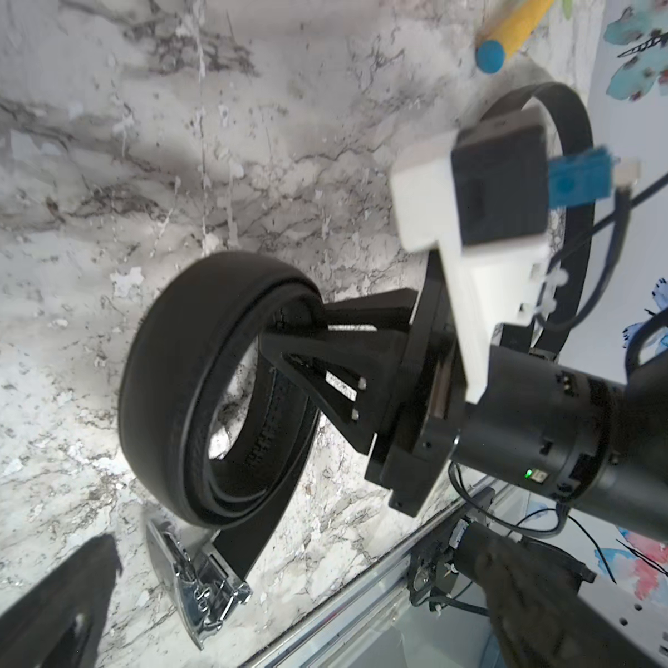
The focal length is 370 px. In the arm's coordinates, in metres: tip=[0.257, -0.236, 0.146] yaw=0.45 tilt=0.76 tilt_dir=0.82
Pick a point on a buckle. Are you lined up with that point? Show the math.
Buckle: pixel (201, 584)
Spot straight below the gripper: (201, 470)
Offset right in the image: about 0.026 m
Offset up in the image: about -0.105 m
Image right, in the arm's axes = (cos(yaw), sin(yaw)) = (cos(0.45), sin(0.45)) = (0.900, 0.435)
Image up, in the arm's axes = (-sin(yaw), cos(yaw)) = (-0.435, 0.900)
Move = offset right * image right + offset up * image up = 0.026 * (0.900, 0.435) + (-0.105) * (-0.435, 0.900) = (0.069, -0.083) m
New position = tip + move = (0.257, -0.236) + (0.069, -0.083) = (0.326, -0.319) m
Length of the move = sqrt(0.069^2 + (-0.083)^2) = 0.108 m
Lined up (within 0.02 m)? 0.108 >= 0.02, so no
